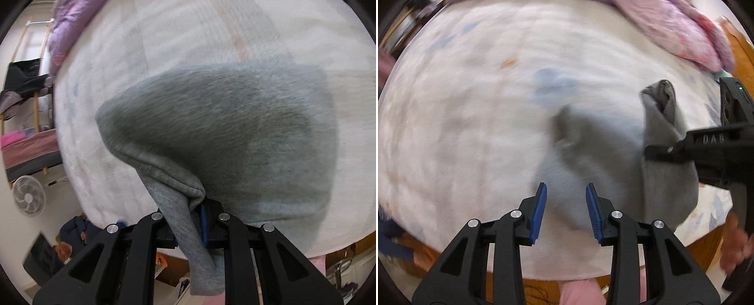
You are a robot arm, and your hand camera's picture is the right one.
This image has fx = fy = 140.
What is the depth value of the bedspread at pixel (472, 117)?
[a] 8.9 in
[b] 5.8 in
a
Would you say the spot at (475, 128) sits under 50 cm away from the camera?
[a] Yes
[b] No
a
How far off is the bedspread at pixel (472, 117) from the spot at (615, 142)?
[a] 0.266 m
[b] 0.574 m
a
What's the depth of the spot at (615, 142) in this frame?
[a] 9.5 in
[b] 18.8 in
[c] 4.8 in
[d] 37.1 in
a
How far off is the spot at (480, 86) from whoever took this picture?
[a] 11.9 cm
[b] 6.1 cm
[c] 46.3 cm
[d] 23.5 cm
d
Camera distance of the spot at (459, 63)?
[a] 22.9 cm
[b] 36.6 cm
a
